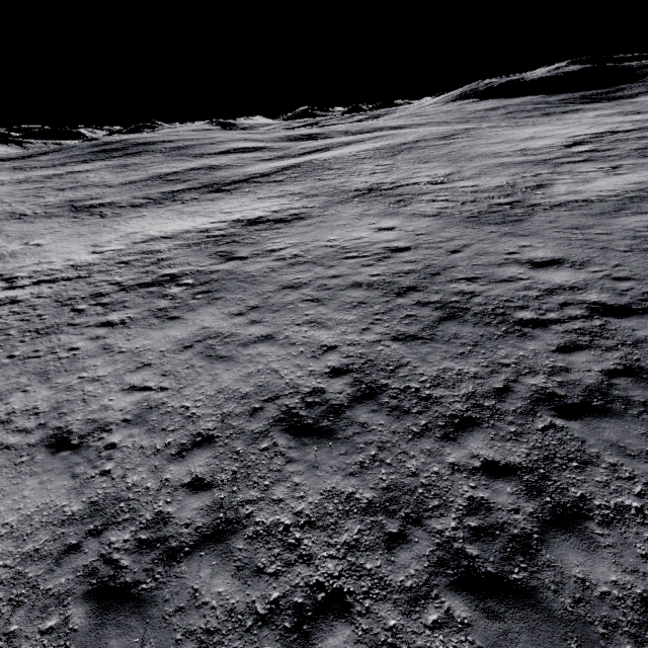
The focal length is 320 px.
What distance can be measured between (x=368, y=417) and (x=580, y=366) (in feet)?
17.2

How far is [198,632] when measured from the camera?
4.76 metres

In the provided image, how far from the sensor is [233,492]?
639cm

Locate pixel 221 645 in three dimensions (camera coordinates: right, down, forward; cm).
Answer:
(-147, 458, 462)

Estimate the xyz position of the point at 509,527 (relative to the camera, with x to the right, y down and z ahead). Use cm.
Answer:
(306, 335, 534)

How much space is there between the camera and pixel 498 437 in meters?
6.59

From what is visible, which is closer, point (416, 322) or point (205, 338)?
point (416, 322)

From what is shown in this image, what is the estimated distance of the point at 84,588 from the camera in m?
5.36

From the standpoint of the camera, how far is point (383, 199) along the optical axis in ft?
71.9

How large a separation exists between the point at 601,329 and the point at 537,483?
518 centimetres

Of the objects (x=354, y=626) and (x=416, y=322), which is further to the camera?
(x=416, y=322)

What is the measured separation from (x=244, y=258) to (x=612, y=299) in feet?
49.1

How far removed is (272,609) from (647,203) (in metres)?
19.6

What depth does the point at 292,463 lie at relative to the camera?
6.76 metres

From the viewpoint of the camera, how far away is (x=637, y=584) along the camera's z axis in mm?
4566

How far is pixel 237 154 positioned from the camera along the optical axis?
63.0 metres

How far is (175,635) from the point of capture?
4.77 meters

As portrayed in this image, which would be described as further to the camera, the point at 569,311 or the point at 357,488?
the point at 569,311

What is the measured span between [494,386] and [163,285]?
568 inches

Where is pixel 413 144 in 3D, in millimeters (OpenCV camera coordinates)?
(10976, -22014, 39688)

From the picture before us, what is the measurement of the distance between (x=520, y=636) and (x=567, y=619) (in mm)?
697

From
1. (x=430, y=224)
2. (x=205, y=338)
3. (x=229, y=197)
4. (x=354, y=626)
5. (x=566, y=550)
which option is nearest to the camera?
(x=354, y=626)

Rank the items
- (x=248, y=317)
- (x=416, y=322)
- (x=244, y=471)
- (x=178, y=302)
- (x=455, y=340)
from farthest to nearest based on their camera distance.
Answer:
1. (x=178, y=302)
2. (x=248, y=317)
3. (x=416, y=322)
4. (x=455, y=340)
5. (x=244, y=471)
